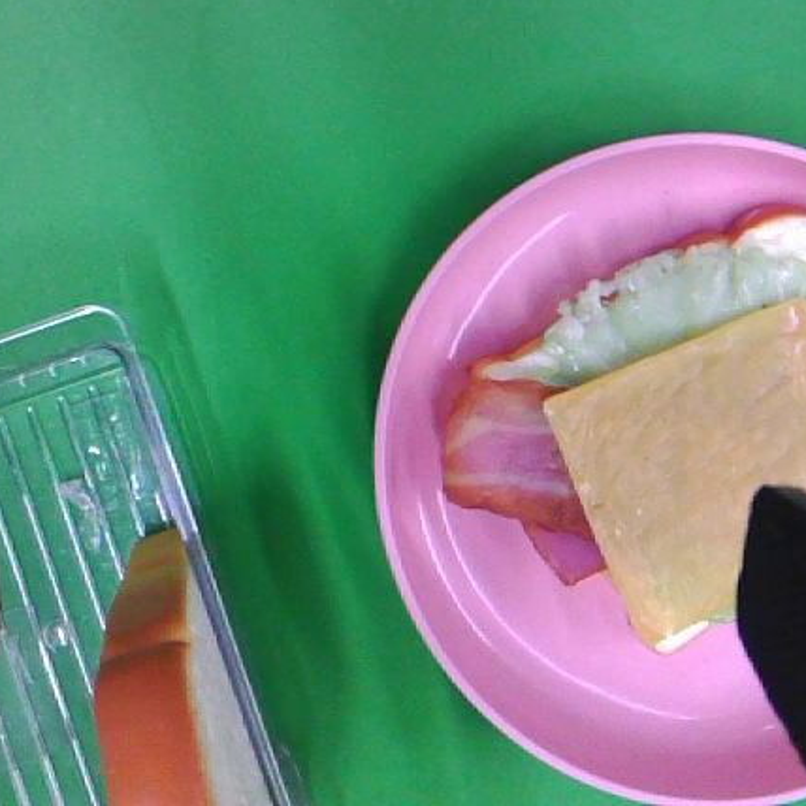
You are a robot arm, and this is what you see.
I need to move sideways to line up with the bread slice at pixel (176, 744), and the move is 38 mm to the left.
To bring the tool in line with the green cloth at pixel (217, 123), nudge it left.
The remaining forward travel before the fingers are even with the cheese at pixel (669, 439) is 154 mm.
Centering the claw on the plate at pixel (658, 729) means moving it 97 mm to the right and 163 mm down.
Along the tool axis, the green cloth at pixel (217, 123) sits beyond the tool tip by 223 mm.
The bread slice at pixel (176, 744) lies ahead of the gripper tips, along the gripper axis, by 45 mm.
